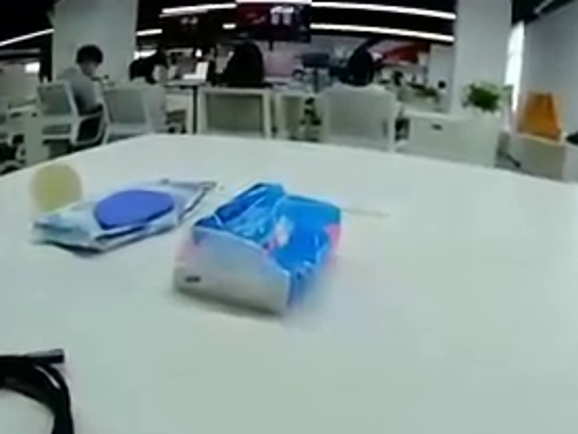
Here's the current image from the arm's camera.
Looking at this photo, would you say point (549,167) is nearer to the camera than point (294,389)? (yes/no)
no
How far off is point (283,9) from point (204,146)?
179.9 inches
What's the depth of point (298,121) in this frame?
118.1 inches
i need the depth for point (283,9)
196.2 inches
